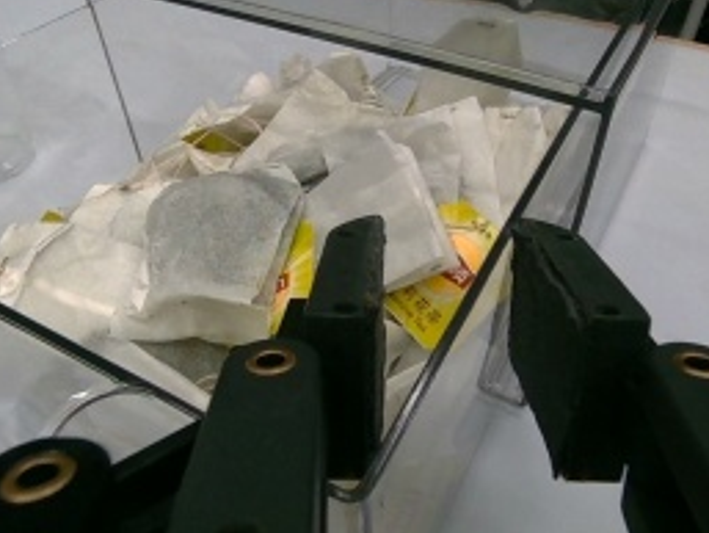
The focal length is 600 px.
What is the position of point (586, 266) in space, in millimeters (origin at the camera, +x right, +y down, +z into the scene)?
(33, 0, 83)

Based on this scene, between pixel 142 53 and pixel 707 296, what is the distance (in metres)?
0.219

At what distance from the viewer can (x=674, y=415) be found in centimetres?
6.1

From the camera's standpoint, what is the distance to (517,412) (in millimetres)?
191

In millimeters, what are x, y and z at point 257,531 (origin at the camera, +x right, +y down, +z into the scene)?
(-8, 21, 50)

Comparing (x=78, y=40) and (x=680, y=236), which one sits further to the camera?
(x=680, y=236)

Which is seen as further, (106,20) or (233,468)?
(106,20)

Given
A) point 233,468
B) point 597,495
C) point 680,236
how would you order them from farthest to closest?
point 680,236, point 597,495, point 233,468

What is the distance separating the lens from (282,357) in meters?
0.073

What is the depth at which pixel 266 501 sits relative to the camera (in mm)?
52

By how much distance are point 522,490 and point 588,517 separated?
19mm

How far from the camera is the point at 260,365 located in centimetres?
7.2

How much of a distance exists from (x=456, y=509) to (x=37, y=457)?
0.136 metres

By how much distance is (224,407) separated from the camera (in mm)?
64

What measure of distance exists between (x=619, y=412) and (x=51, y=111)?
0.193 meters

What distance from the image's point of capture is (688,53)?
14.61 inches

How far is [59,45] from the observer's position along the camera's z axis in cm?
18.6

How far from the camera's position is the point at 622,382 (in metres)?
0.072

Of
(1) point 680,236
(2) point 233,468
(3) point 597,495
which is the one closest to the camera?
(2) point 233,468

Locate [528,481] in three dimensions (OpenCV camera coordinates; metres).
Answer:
(0.052, 0.064, 0.175)

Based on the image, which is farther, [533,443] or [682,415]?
[533,443]

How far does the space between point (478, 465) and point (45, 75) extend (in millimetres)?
178
